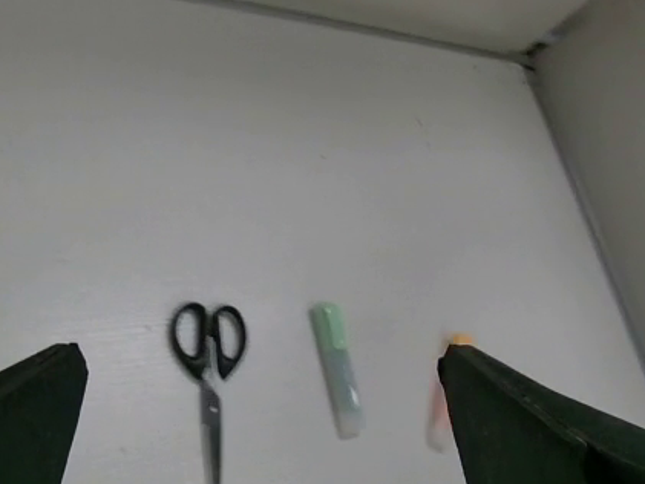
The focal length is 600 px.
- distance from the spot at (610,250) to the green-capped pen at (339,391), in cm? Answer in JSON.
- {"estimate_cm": 57.0}
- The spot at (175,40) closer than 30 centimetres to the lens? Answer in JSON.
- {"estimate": false}
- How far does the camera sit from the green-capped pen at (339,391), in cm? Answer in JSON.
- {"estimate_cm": 51.9}
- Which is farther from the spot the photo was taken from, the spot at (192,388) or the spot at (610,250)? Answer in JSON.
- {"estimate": "spot at (610,250)"}
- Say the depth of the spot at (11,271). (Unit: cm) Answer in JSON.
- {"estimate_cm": 41.5}
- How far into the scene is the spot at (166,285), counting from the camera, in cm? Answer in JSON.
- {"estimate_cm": 47.5}
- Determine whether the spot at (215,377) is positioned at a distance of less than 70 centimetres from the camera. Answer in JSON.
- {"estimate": true}
